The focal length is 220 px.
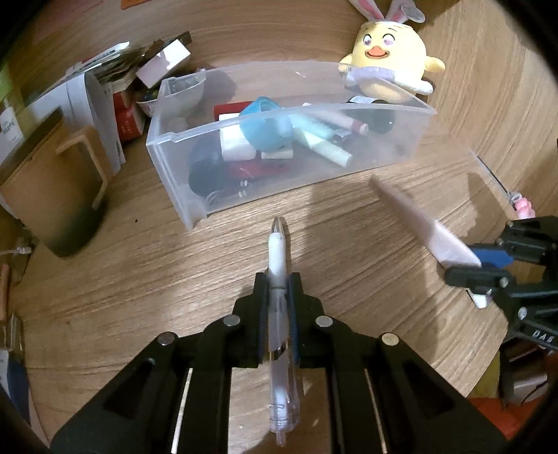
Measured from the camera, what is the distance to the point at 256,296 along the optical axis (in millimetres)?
97

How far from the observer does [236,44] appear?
0.257 m

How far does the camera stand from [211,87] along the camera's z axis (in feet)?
0.675

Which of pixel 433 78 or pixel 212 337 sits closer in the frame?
pixel 212 337

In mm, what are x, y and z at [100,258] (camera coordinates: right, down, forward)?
(-150, 28, 133)

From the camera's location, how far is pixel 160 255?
5.48 inches

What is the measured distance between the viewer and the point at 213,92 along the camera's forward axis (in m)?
0.211

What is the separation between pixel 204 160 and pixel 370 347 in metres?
0.124

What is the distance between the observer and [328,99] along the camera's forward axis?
277 mm

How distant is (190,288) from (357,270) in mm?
111

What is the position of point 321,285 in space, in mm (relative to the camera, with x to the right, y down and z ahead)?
(27, 38, 130)

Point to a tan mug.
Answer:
(59, 188)

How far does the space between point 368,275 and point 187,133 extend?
0.141 m

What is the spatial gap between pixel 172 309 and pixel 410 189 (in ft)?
0.758

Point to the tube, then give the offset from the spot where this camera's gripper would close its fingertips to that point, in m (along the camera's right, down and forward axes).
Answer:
(418,219), offset (0.114, -0.039, 0.017)

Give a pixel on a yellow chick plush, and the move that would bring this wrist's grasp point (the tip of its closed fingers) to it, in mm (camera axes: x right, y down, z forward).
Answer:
[390, 63], offset (187, -304, 112)

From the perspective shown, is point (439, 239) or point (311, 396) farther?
point (439, 239)

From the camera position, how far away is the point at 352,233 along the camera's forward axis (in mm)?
154

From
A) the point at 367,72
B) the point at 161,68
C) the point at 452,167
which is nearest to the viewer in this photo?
the point at 161,68

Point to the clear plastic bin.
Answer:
[325,166]

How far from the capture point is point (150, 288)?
12.4cm
